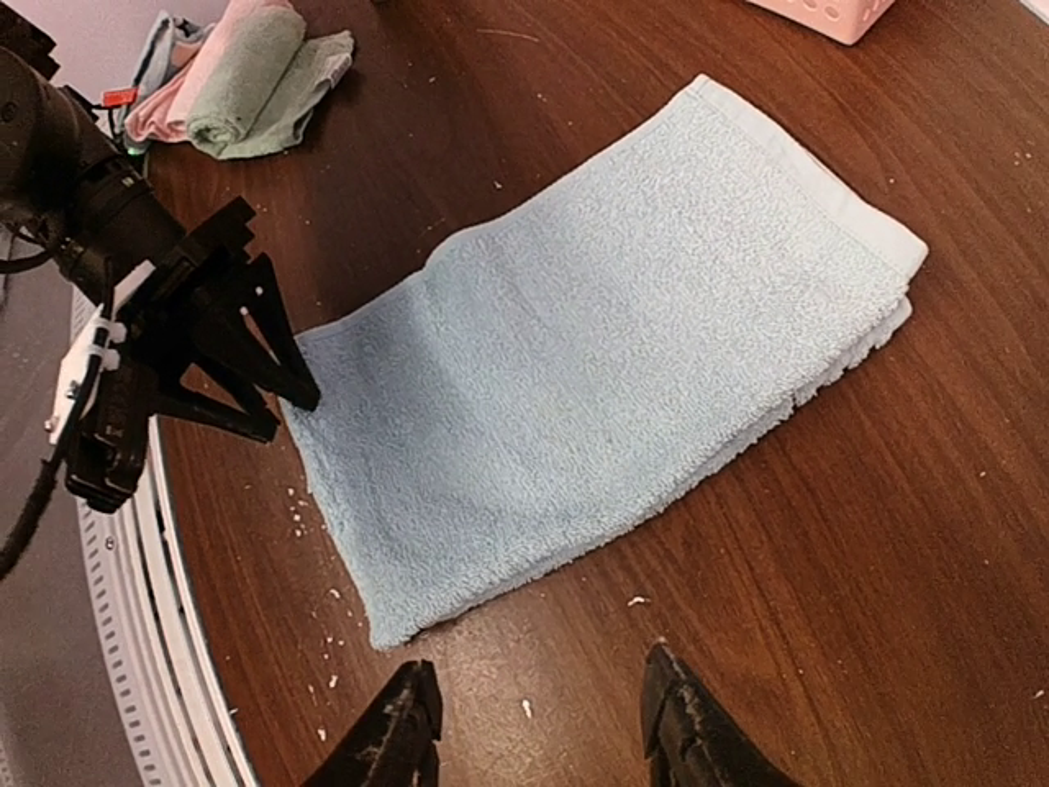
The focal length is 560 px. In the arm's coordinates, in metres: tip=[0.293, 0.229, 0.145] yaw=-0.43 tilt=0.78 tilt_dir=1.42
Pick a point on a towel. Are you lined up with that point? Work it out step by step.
Towel: pixel (584, 353)
Spot straight below the gripper: (628, 623)
Error right in the image: about -0.010 m
Error up in the image: about 0.114 m
Image right, in the arm's axes = (cos(yaw), sin(yaw)) = (cos(-0.43), sin(-0.43)) = (0.909, -0.417)
Image up, in the arm's axes = (-sin(yaw), cos(yaw)) = (0.417, 0.909)
Move = error right * image right + error up * image up = -0.010 * (0.909, -0.417) + 0.114 * (0.417, 0.909) = (0.038, 0.108) m
Target = tip + move = (0.293, 0.229) + (0.038, 0.108) = (0.331, 0.337) m
Distance to move = sqrt(0.038^2 + 0.108^2) = 0.114 m
Lined up (within 0.02 m)? 0.114 >= 0.02, so no
